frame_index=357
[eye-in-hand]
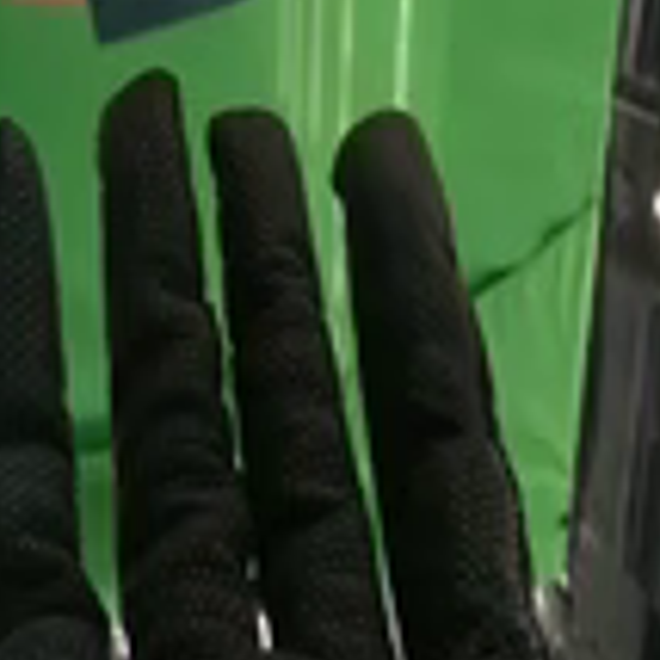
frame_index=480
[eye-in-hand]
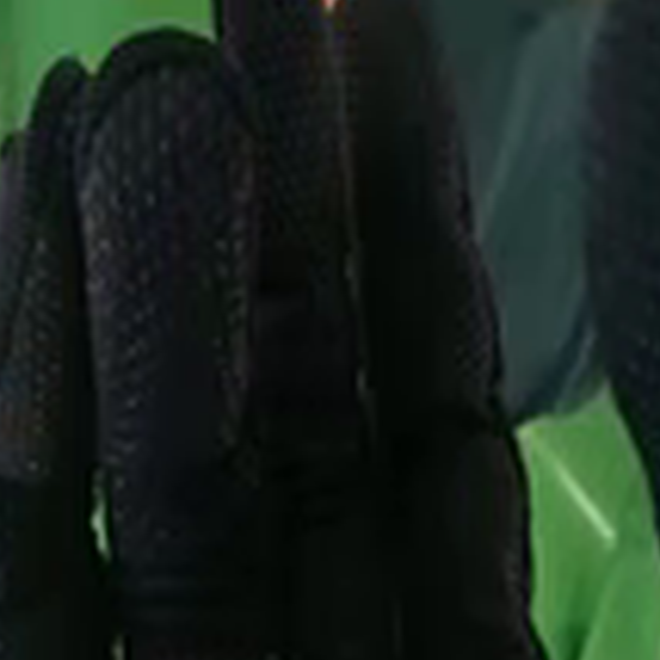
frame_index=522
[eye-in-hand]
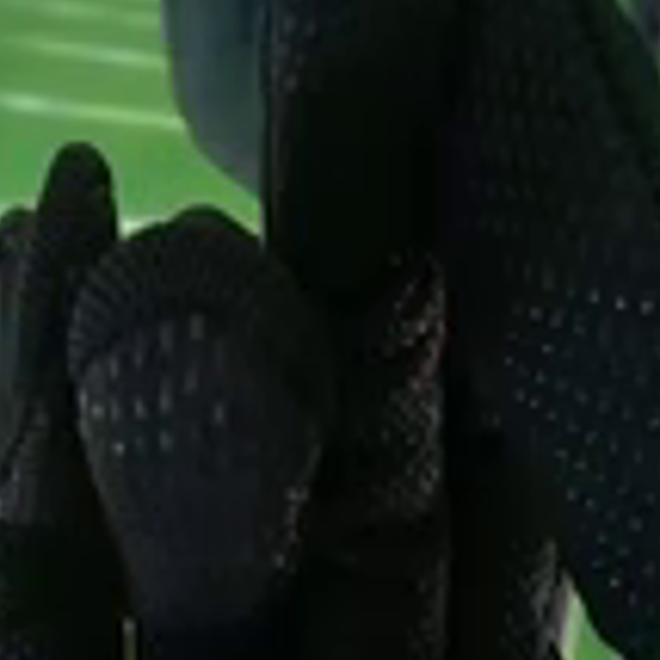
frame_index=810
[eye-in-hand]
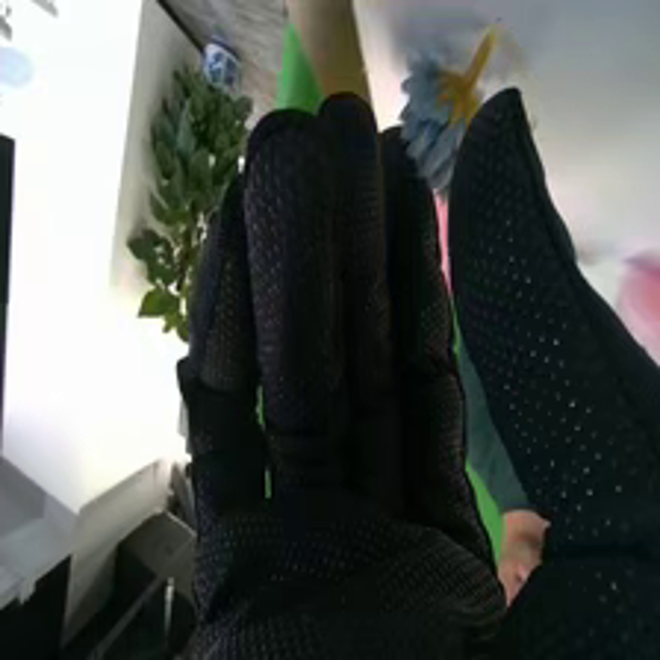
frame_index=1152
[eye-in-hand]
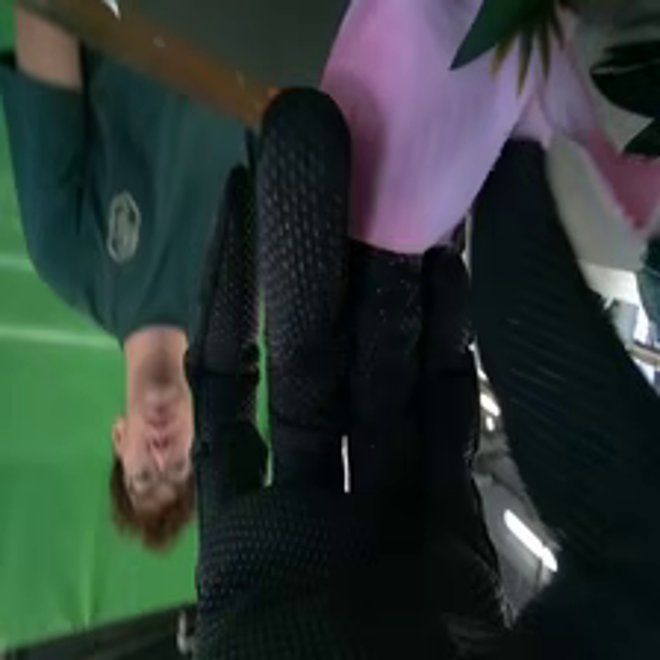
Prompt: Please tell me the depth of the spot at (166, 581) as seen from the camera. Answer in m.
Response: 1.34 m

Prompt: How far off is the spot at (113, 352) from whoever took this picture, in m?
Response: 1.11 m

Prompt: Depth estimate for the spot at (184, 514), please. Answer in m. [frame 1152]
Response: 0.78 m

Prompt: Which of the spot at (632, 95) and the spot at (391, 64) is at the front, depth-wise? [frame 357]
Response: the spot at (391, 64)

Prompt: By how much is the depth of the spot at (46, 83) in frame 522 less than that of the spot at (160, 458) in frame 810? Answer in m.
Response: 1.89 m

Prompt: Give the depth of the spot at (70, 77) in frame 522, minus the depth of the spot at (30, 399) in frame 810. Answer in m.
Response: -1.05 m

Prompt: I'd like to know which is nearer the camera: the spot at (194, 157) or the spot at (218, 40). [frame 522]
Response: the spot at (218, 40)

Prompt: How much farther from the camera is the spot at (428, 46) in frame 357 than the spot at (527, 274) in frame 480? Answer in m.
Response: 0.60 m

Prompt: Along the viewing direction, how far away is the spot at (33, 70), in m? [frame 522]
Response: 1.18 m

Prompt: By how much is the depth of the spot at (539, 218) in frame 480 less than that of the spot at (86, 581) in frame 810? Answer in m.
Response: 1.70 m

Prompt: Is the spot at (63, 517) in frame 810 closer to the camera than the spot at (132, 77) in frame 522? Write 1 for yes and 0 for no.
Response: 0

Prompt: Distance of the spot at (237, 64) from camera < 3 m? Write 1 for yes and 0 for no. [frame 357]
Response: 1

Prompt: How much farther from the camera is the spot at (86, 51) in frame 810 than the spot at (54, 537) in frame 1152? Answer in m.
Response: 0.85 m

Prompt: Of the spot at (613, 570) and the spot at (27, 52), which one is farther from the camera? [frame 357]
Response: the spot at (613, 570)

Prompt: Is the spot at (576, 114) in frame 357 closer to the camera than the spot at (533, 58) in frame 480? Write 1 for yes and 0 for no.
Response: 0

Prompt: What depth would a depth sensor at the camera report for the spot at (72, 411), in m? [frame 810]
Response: 2.25 m

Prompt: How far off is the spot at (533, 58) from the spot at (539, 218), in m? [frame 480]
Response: 0.12 m

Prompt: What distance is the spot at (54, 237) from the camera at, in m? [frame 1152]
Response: 0.61 m

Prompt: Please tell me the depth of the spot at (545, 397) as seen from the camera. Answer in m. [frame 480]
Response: 0.95 m

